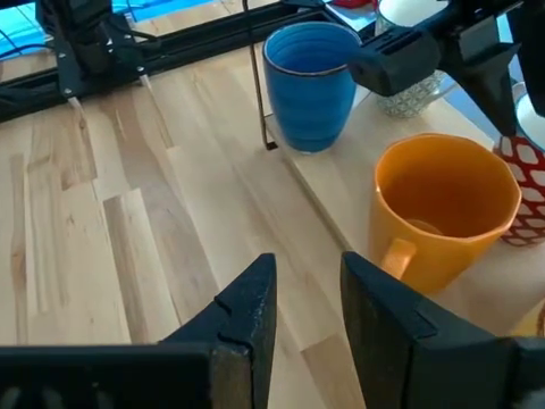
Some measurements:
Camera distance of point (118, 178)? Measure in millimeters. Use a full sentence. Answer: The distance from the camera to point (118, 178) is 448mm.
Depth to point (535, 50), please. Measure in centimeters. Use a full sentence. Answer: Along the camera's viewing axis, point (535, 50) is 22.3cm out.
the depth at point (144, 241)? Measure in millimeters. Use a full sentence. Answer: Point (144, 241) sits 391mm from the camera.
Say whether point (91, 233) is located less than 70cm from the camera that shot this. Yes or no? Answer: Yes.
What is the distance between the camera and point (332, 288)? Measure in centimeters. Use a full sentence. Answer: Relative to the camera, point (332, 288) sits at a depth of 34.3cm.
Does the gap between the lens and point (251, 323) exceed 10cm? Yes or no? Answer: No.
